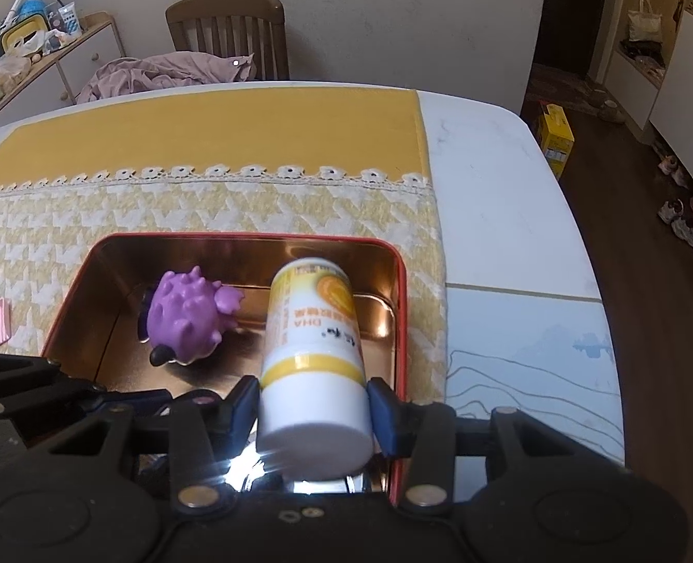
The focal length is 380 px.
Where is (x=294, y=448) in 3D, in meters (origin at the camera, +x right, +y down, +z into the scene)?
(-0.016, 0.054, 0.116)

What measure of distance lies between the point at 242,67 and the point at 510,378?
815 mm

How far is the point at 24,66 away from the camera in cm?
59.7

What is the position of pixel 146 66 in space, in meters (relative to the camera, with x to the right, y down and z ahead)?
(-0.521, -0.588, 0.815)

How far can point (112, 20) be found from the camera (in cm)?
83.8

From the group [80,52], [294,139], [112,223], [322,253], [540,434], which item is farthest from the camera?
[80,52]

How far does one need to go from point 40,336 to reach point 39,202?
195 mm

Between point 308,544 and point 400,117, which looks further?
point 400,117

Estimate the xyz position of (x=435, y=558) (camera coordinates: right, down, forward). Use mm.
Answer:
(14, 39, 43)

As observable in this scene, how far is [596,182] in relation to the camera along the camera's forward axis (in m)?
1.48

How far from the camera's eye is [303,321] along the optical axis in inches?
5.70

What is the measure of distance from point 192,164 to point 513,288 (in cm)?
29.7

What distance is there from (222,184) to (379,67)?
3.008 feet

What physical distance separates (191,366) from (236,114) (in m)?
0.29

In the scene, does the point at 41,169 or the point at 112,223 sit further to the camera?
the point at 41,169

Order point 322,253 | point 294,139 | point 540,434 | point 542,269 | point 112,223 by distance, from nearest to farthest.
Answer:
point 540,434, point 322,253, point 542,269, point 112,223, point 294,139

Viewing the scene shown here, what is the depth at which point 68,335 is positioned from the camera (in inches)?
6.84

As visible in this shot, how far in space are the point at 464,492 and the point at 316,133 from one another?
323 millimetres

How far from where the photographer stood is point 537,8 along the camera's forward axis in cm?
78.2

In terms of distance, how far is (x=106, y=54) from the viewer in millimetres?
863

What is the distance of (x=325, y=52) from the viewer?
0.99 metres

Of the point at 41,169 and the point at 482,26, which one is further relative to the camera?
the point at 482,26

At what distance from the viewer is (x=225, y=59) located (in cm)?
75.3
